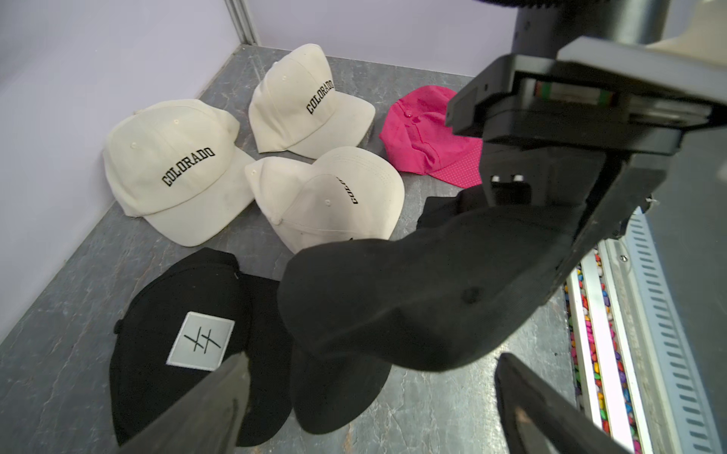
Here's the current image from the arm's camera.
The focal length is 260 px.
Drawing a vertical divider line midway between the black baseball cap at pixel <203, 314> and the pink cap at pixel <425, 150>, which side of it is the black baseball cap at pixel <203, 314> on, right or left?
Left.
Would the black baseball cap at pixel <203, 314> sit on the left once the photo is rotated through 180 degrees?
No.
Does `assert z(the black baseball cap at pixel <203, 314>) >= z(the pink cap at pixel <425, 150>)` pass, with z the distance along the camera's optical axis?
No.
